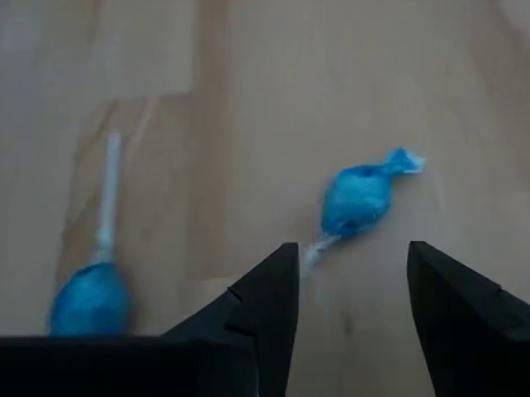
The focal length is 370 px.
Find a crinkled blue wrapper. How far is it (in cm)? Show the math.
Location: (356, 207)
Edge pixels: (342, 171), (388, 209)
Size in pixels = sqrt((388 - 342)**2 + (209 - 171)**2) = 60 px
Physical size ~ 2.0 cm
Distance = focal length * physical size / size in pixels = 370 * 2.0 / 60 = 12.3 cm
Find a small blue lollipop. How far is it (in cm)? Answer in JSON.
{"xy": [91, 309], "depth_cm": 10.8}
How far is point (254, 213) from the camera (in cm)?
13.3
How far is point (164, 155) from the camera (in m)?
0.144
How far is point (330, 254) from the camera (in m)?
0.126
